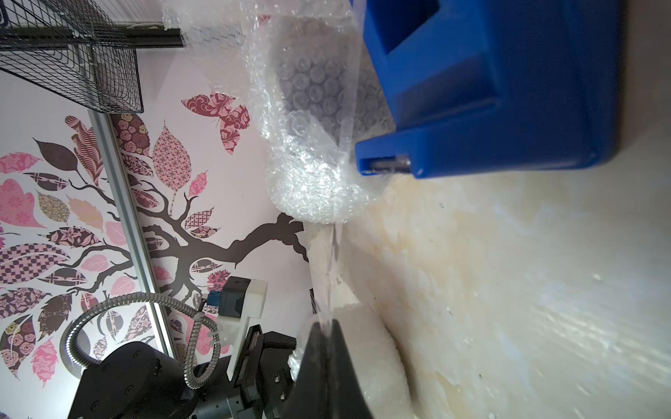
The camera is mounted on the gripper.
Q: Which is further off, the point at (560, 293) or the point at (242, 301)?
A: the point at (242, 301)
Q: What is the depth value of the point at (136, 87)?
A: 575 mm
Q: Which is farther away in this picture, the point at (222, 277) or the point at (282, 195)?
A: the point at (222, 277)
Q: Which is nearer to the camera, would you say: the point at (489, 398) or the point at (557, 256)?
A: the point at (557, 256)
